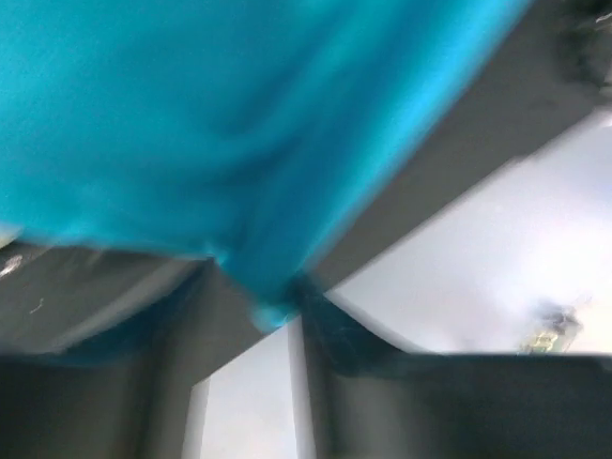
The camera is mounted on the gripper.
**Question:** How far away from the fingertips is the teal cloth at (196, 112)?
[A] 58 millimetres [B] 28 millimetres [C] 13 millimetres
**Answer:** A

